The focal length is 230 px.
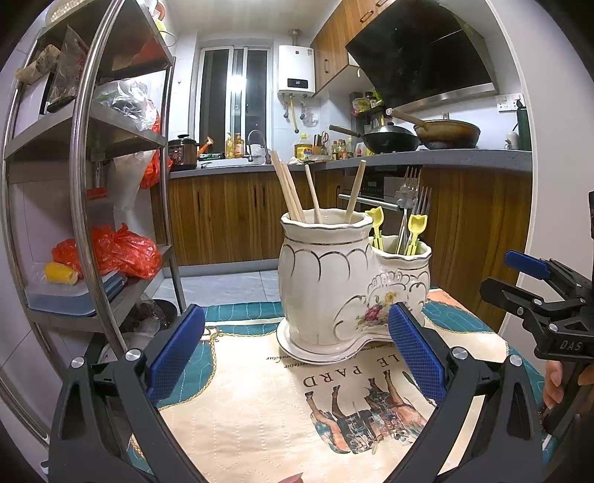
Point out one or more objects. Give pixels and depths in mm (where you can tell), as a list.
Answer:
- steel shelf rack (80, 185)
- wooden kitchen counter (473, 217): 445 mm
- printed cloth (267, 409): 163 mm
- white ceramic holder (334, 282): 178 mm

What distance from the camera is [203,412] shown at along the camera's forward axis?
0.492 feet

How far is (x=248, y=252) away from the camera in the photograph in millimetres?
1659

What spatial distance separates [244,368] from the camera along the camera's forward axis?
212 mm

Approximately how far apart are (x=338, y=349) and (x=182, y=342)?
16.9 centimetres

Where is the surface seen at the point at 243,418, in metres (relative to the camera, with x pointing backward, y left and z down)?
(-0.151, 0.043, 0.149)

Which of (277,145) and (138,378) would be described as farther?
(277,145)

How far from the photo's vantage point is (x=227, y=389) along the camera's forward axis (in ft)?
0.59

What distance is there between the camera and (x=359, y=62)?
3.821ft

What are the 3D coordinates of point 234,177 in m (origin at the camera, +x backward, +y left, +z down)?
(-1.490, 0.412, -0.458)

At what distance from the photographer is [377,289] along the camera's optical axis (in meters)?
0.20

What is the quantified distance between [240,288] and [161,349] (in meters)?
1.46

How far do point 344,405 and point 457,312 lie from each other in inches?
9.56

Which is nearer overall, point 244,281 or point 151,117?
point 151,117

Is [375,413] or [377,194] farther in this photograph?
[377,194]

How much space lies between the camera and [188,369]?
19.9cm

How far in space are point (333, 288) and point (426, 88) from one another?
139.6 cm

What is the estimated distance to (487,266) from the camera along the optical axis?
1.337 ft
